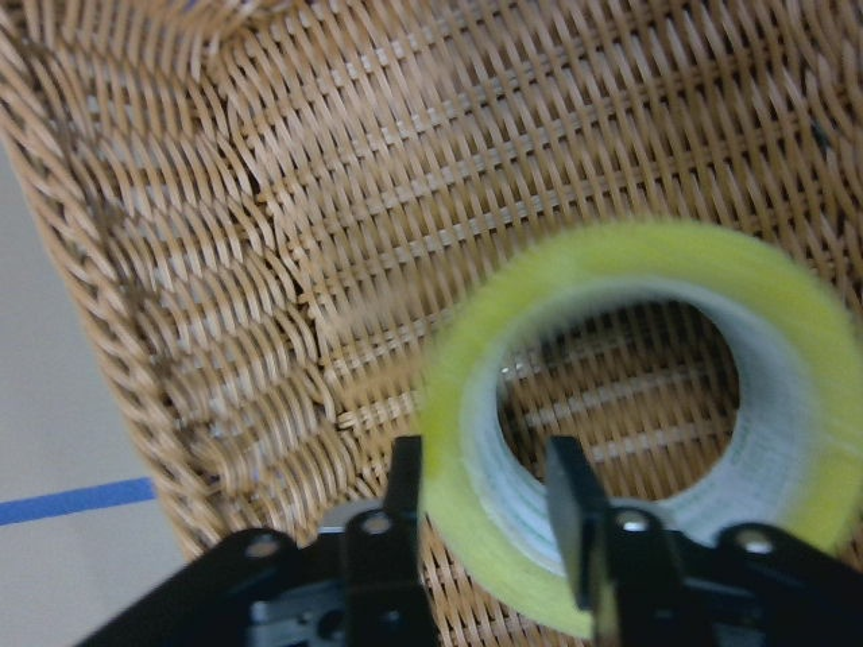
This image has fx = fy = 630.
From the tips of the fingers, how far forward along the approach axis is the tape located at (789, 471) in cm? Answer in a sentence.

The remaining forward travel before the fingers are even with the tape located at (789, 471) is 1.0 centimeters.

Tell me whether the tape located at (789, 471) sits left of the fingers.

no

